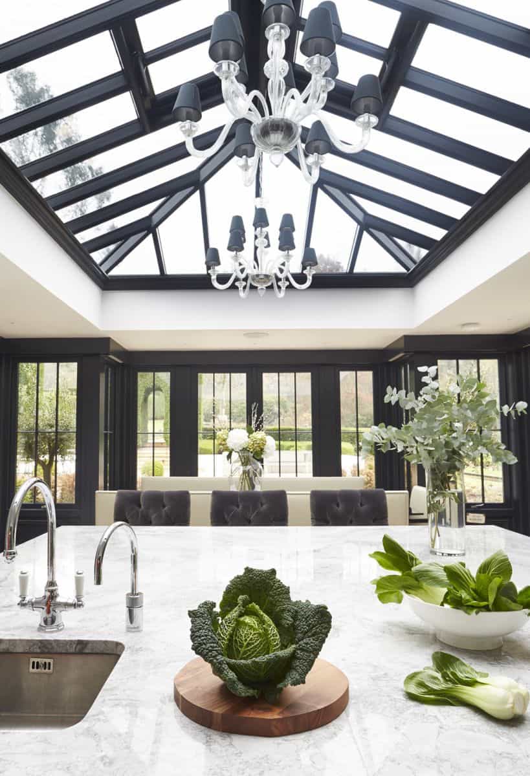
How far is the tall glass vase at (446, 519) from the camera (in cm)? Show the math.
Edge pixels: (456, 473), (459, 557)
True size ≈ 32.2 cm
Size in pixels = sqrt((459 - 456)^2 + (557 - 473)^2) = 84 px
Focal length ≈ 540 px
Depth = focal length * true size / size in pixels = 540 * 32.2 / 84 = 207.0 cm
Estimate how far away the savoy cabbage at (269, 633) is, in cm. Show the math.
Edge pixels: (224, 590), (305, 682)
True size ≈ 21.0 cm
Size in pixels = sqrt((305 - 224)^2 + (682 - 590)^2) = 123 px
Depth = focal length * true size / size in pixels = 540 * 21.0 / 123 = 92.2 cm
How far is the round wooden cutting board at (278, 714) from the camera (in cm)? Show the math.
Edge pixels: (173, 697), (348, 698)
True size ≈ 28.7 cm
Size in pixels = sqrt((348 - 173)^2 + (698 - 697)^2) = 175 px
Depth = focal length * true size / size in pixels = 540 * 28.7 / 175 = 88.6 cm
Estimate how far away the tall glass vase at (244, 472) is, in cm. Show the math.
Edge pixels: (245, 453), (245, 491)
True size ≈ 26.5 cm
Size in pixels = 491 - 453 = 38 px
Depth = focal length * true size / size in pixels = 540 * 26.5 / 38 = 376.6 cm
